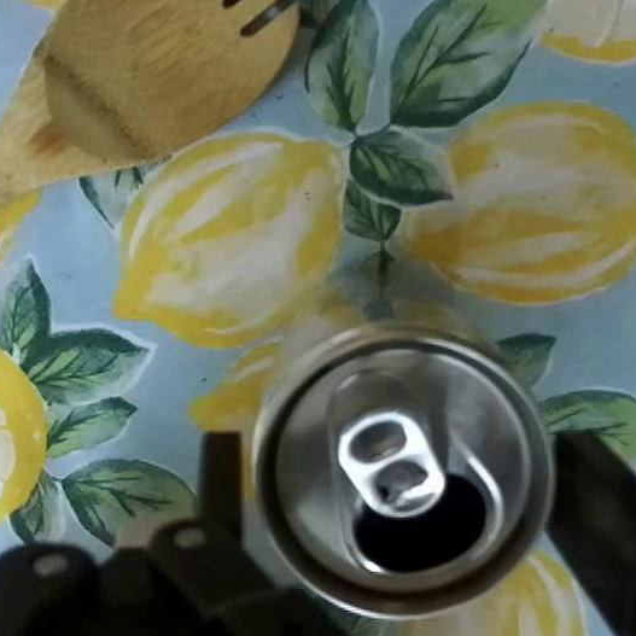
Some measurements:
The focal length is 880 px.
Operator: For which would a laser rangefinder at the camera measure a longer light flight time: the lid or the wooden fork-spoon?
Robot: the wooden fork-spoon
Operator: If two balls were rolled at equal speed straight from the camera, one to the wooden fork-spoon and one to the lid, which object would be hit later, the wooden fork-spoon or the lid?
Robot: the wooden fork-spoon
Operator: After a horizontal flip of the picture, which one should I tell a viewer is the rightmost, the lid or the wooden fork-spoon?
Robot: the wooden fork-spoon
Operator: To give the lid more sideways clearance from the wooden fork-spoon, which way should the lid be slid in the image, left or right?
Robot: right
